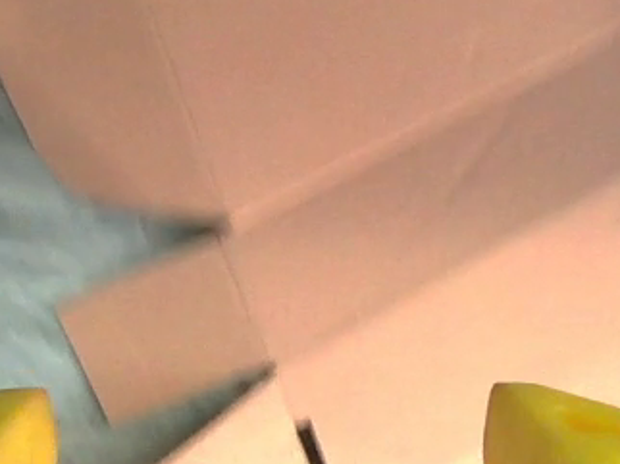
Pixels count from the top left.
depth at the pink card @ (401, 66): 7.8 in.
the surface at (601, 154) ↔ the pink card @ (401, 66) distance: 2.9 in.
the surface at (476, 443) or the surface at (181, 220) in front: The surface at (181, 220).
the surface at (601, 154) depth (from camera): 9.2 in.
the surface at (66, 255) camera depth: 7.3 in.
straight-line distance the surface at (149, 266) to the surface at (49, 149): 1.6 in.
